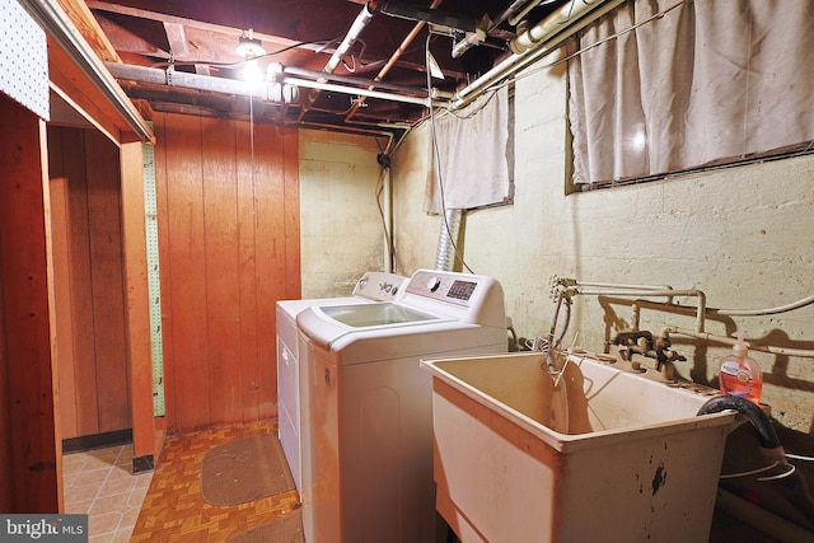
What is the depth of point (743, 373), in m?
0.921
